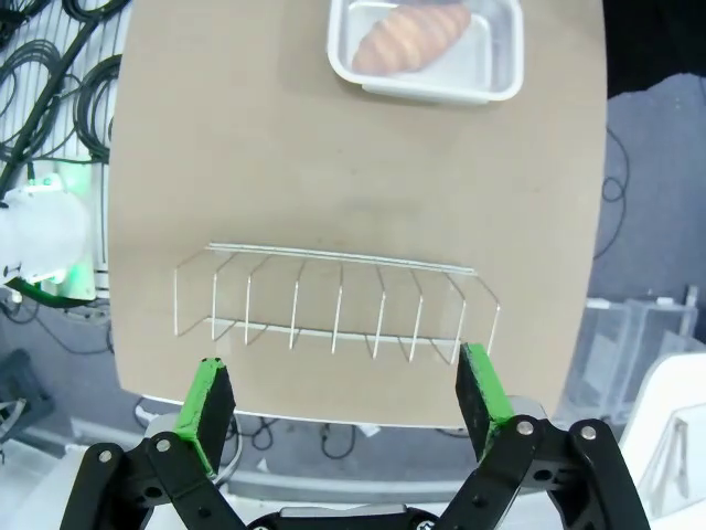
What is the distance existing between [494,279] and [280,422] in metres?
1.289

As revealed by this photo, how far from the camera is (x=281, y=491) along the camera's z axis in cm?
151.7

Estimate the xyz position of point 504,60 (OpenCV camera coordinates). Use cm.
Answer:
(16.1, -22.7, 36.7)

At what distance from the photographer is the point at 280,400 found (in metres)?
0.473

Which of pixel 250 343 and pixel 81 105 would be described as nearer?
pixel 250 343

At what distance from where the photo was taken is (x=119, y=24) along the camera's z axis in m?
0.485

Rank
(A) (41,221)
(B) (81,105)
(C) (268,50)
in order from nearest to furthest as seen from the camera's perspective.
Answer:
(C) (268,50) → (A) (41,221) → (B) (81,105)

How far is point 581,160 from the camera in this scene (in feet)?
1.368

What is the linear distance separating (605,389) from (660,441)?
3.298ft

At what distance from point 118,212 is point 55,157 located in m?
0.266

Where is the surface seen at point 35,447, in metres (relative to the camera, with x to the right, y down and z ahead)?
(-1.661, 0.913, 1.477)

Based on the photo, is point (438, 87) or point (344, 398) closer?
point (438, 87)

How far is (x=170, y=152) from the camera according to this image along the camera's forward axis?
1.337 ft

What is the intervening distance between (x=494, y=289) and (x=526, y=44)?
29.5 cm

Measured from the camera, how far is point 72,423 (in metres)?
1.484

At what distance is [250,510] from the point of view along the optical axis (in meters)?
1.408

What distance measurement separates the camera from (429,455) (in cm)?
153.6

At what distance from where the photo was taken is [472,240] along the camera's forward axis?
436 mm

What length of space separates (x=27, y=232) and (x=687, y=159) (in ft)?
7.042

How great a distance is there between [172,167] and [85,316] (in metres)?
1.330

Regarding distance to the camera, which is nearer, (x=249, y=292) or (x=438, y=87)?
(x=438, y=87)

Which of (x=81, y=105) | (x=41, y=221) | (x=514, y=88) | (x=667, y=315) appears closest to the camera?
(x=514, y=88)

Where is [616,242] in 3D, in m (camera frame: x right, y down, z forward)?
(1.034, -0.120, 1.348)
